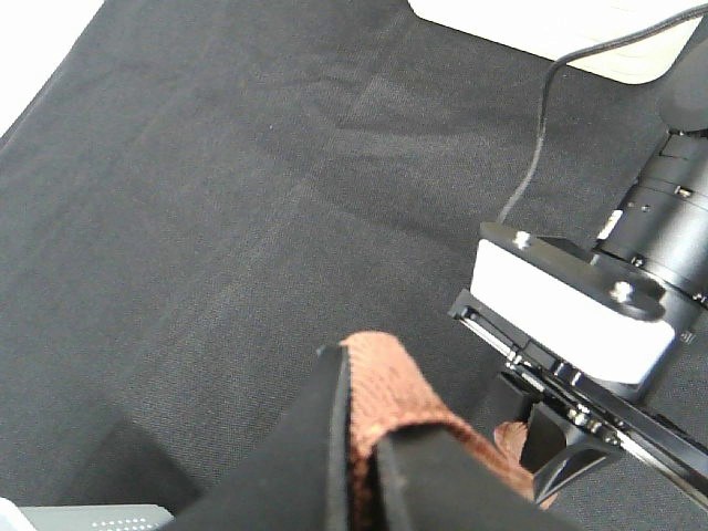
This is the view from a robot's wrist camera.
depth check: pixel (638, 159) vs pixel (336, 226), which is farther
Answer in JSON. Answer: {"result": "pixel (336, 226)"}
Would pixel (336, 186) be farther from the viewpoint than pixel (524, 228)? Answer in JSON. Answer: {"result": true}
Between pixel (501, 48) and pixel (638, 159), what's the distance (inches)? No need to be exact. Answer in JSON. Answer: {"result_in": 8}
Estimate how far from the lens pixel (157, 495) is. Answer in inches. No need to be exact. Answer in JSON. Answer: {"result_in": 24}
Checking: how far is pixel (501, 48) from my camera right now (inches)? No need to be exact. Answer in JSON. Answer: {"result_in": 24}
